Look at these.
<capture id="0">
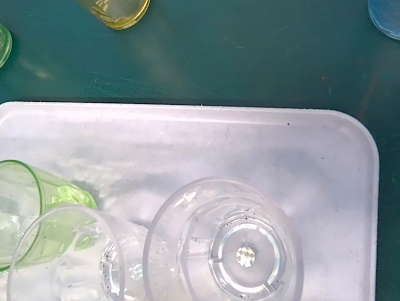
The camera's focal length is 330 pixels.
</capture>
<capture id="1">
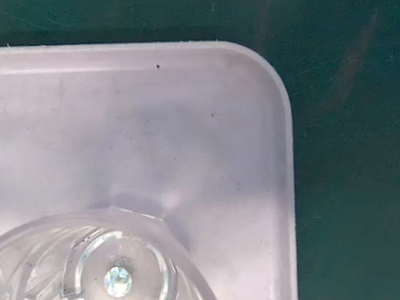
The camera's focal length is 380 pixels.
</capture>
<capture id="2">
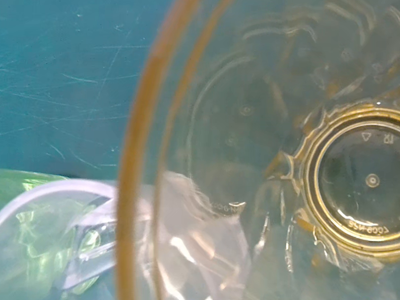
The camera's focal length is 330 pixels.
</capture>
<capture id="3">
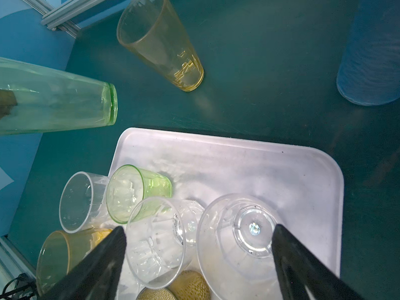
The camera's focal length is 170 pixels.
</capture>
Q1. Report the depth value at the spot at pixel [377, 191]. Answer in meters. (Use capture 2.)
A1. 0.147

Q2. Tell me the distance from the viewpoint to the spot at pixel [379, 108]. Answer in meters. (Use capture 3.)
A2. 0.199

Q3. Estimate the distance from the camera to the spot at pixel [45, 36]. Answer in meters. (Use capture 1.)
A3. 0.191

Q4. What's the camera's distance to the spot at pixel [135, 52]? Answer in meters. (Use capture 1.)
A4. 0.189

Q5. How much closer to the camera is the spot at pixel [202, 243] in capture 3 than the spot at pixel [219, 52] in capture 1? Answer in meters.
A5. 0.025

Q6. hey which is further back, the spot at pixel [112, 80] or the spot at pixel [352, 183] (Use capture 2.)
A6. spot at pixel [112, 80]

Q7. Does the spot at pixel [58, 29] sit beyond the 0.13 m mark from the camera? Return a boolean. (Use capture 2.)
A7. true

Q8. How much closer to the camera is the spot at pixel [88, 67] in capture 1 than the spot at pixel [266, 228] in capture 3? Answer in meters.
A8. 0.032

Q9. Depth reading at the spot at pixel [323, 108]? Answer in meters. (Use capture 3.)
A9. 0.223

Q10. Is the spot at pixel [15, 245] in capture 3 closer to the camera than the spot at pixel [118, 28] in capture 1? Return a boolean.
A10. false

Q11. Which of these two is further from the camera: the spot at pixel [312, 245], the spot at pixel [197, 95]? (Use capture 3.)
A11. spot at pixel [197, 95]

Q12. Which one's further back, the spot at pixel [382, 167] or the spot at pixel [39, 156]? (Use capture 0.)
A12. spot at pixel [39, 156]

